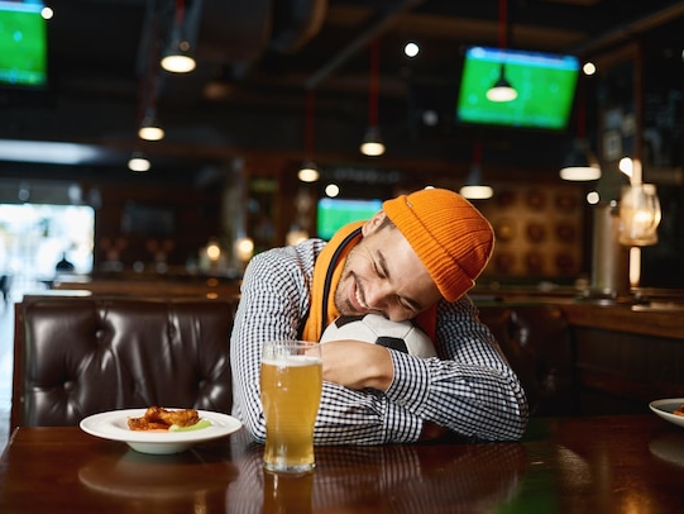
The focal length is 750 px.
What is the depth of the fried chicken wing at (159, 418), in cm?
126.8
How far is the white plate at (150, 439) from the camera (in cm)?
121.7
